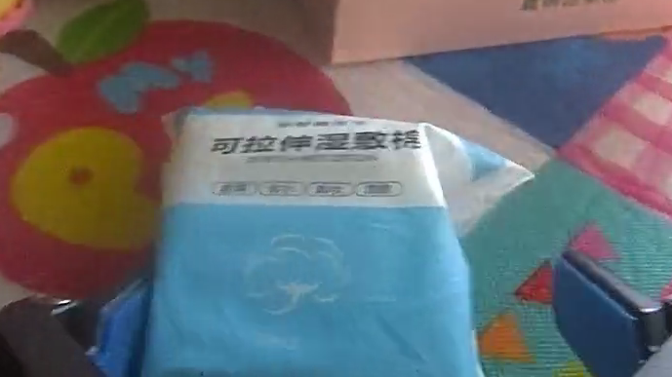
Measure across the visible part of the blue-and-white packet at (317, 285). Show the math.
Real span ≈ 5.5 cm
Endpoints: (150, 291), (470, 280)
Span in the image = √((470 − 150)² + (291 − 280)²) = 320 px
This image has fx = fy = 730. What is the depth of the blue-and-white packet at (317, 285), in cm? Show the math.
Distance = focal length × real span ÷ span in the image = 730 × 5.5 ÷ 320 = 12.5 cm
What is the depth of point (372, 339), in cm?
11.2
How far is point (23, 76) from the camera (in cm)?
23.7
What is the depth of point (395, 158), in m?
0.145
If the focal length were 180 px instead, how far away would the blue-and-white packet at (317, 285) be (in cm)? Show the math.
Distance = focal length × real span ÷ span in the image = 180 × 5.5 ÷ 320 = 3.1 cm
